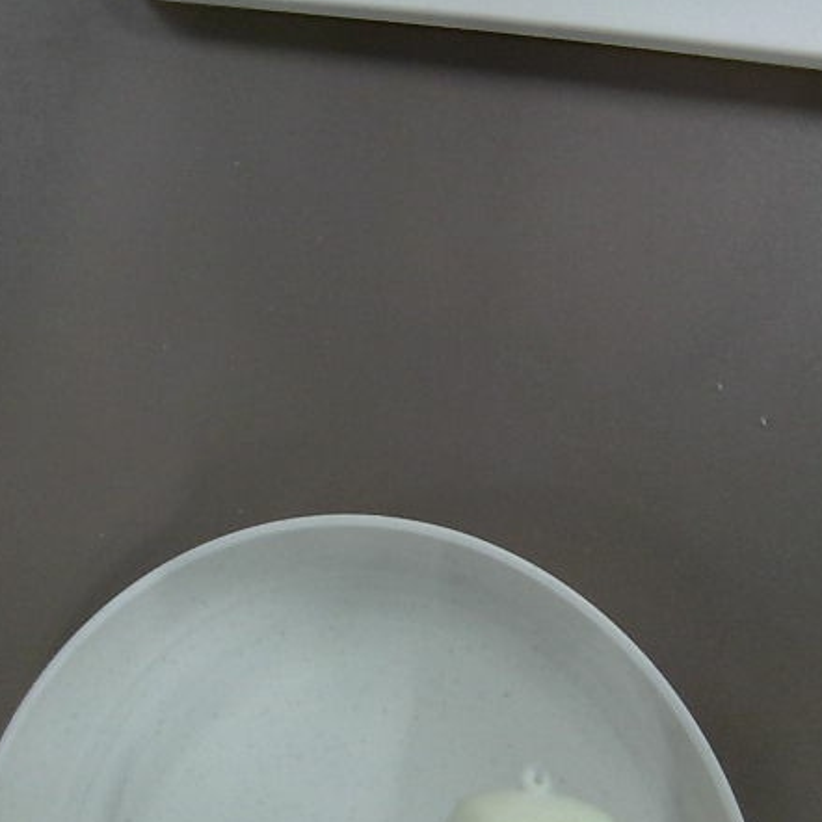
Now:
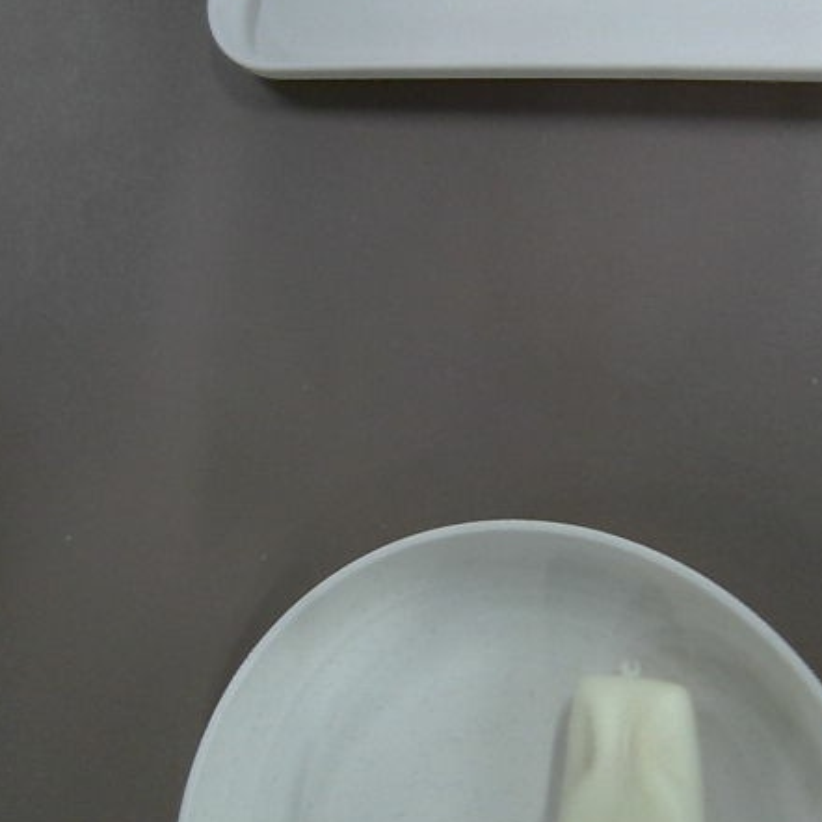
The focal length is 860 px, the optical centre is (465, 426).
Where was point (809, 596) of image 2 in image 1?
[696, 619]
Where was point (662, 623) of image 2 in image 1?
[534, 641]
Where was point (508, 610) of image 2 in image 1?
[368, 615]
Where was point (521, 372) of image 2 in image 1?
[408, 352]
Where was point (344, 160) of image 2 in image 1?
[235, 99]
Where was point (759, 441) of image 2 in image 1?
[657, 447]
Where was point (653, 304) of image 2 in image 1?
[558, 288]
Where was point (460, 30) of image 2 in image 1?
out of view
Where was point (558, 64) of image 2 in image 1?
[477, 14]
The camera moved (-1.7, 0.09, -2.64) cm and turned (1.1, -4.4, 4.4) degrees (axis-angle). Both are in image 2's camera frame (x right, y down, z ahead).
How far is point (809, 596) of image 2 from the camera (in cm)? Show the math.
In image 1: (696, 619)
Lens distortion: small
Corrected for the turn = (696, 619) rotated by (-1.1, 4.4, -4.4) degrees = (785, 620)
Disparity in x = 785 - 809 = -24 px
Pixels from centre = 785 - 465 = 320 px
Depth = (focal length × move right - pixels from centre × move ahead) / disparity = (860 × (-1.7) - 320 × (-2.64)) / (-24) = (-1462 - (-844.8)) / (-24) = -617.2 / (-24) = 25.7 cm
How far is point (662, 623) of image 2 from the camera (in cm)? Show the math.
In image 1: (534, 641)
Lens distortion: small
Corrected for the turn = (534, 641) rotated by (-1.1, 4.4, -4.4) degrees = (619, 652)
Disparity in x = 619 - 662 = -43 px
Pixels from centre = 619 - 465 = 154 px
Depth = (focal length × move right - pixels from centre × move ahead) / disparity = (860 × (-1.7) - 154 × (-2.64)) / (-43) = (-1462 - (-406.56)) / (-43) = -1055.44 / (-43) = 24.5 cm
